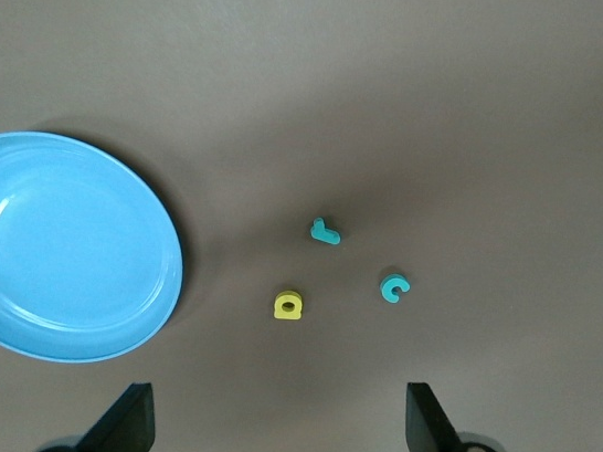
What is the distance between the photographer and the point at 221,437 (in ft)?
1.446

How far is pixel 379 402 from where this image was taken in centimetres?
43.3

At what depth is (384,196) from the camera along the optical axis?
1.171 feet

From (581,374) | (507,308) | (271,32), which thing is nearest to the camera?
(271,32)

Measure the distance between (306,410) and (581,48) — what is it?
1.313 ft

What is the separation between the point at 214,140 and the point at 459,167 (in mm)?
199

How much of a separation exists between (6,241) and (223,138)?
20.0cm

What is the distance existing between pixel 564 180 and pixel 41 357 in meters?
0.474

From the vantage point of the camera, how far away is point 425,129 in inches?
13.33

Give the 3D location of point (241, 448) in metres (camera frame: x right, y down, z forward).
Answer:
(-0.063, 0.234, 0.447)

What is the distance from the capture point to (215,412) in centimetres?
42.9

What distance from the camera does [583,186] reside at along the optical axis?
360 millimetres

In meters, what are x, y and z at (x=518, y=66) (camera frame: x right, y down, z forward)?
(0.166, -0.122, 0.324)

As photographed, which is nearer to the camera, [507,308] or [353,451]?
[507,308]

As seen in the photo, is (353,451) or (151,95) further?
(353,451)

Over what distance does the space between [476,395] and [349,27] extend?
1.222ft

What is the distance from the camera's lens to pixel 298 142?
0.339 meters

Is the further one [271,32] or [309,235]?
[309,235]

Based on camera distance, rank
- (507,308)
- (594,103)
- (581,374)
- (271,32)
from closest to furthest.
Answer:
(271,32) → (594,103) → (507,308) → (581,374)

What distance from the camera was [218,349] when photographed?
15.88 inches

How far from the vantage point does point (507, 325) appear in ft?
1.334

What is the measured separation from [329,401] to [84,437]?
0.349 m

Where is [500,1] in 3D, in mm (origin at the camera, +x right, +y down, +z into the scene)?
(145, -163, 308)
